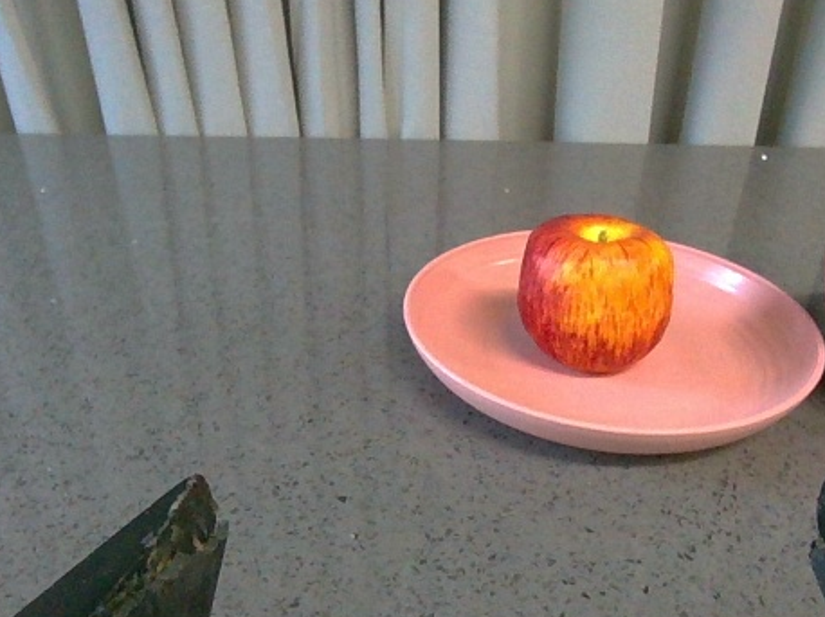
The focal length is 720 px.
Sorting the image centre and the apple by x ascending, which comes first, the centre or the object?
The centre
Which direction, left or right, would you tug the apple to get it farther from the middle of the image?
Right
